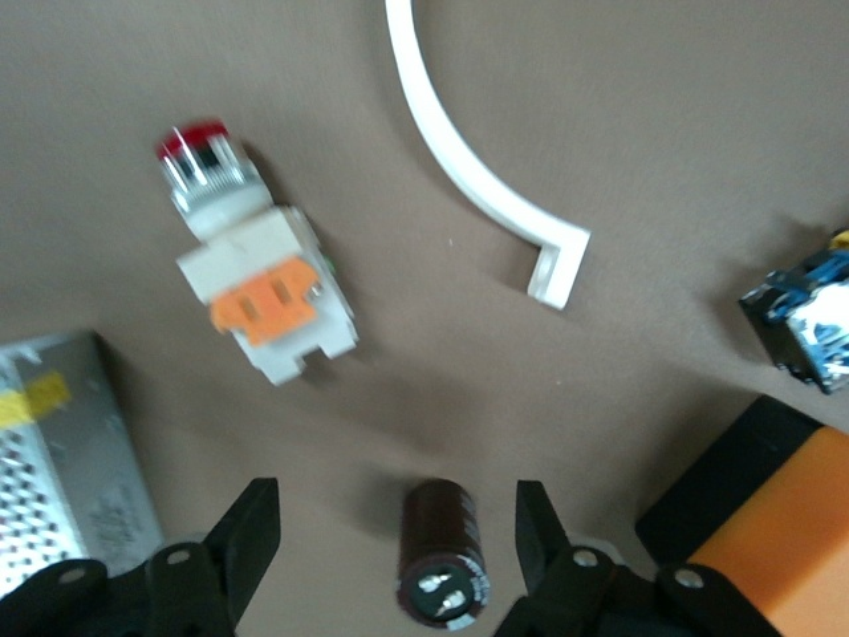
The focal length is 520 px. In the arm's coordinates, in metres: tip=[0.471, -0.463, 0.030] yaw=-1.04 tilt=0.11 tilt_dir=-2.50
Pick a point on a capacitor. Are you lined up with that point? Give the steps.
Capacitor: at (438, 552)
Spot straight below the gripper: (401, 464)
Offset right in the picture ≈ 0.013 m
Offset up in the picture ≈ -0.012 m
Picture right, in the arm's axes = (cos(yaw), sin(yaw)) = (cos(-1.04), sin(-1.04)) = (0.506, -0.862)
Picture up, in the arm's axes = (-sin(yaw), cos(yaw)) = (0.862, 0.506)
Move = offset right × picture right + offset up × picture up = 0.013 × (0.506, -0.862) + (-0.012) × (0.862, 0.506) = (-0.004, -0.017) m
New position = tip + move = (0.471, -0.463) + (-0.004, -0.017) = (0.467, -0.480) m
Distance to move = √((-0.004)² + (-0.017)²) = 0.017 m
Lined up (within 0.02 m)? 0.017 < 0.02, so yes
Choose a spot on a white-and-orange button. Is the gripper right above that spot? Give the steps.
White-and-orange button: at (255, 272)
Spot straight below the gripper: (401, 464)
Offset right in the picture ≈ -0.041 m
Offset up in the picture ≈ 0.078 m
Picture right, in the arm's axes = (cos(yaw), sin(yaw)) = (cos(-1.04), sin(-1.04)) = (0.506, -0.862)
Picture up, in the arm's axes = (-sin(yaw), cos(yaw)) = (0.862, 0.506)
Move = offset right × picture right + offset up × picture up = -0.041 × (0.506, -0.862) + 0.078 × (0.862, 0.506) = (0.046, 0.075) m
New position = tip + move = (0.471, -0.463) + (0.046, 0.075) = (0.517, -0.388) m
Distance to move = √(0.046² + 0.075²) = 0.088 m
Lined up (within 0.02 m)? 0.088 ≥ 0.02, so no
